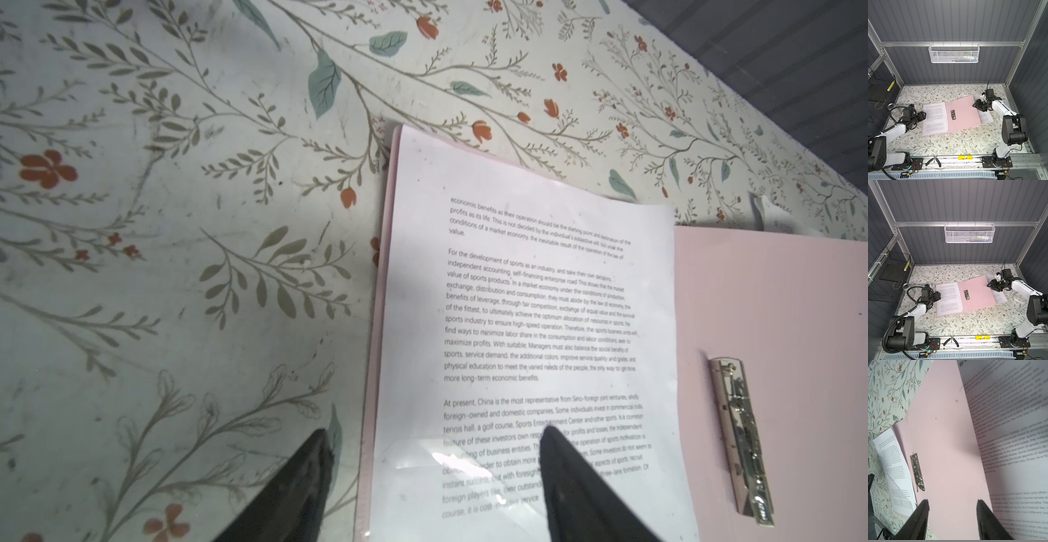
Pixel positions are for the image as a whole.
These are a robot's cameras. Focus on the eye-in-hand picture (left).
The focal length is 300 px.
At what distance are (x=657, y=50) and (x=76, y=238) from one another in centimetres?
47.9

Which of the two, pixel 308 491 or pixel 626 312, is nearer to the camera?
pixel 308 491

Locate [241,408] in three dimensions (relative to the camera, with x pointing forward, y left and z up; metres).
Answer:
(0.119, 0.076, -0.051)

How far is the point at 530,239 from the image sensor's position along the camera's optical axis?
7.60 inches

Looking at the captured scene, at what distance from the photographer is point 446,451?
5.70 inches

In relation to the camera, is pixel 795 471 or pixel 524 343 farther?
pixel 795 471

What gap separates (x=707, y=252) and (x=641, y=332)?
125mm

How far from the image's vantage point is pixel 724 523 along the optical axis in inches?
8.14

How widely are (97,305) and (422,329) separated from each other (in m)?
0.124

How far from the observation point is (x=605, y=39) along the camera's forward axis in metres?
0.290

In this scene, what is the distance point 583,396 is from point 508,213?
0.369ft

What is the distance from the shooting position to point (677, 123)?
309 mm

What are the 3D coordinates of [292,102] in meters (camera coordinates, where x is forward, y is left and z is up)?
(0.154, 0.072, 0.080)

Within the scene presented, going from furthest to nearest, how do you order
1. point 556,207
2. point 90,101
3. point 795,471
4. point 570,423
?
1. point 795,471
2. point 556,207
3. point 570,423
4. point 90,101

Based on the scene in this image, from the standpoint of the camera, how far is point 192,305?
12.0cm

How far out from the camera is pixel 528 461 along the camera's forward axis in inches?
6.29

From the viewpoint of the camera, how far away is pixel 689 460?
0.206 m

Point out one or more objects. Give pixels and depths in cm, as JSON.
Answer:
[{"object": "small shiny metal clip", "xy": [742, 440], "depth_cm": 21.5}]
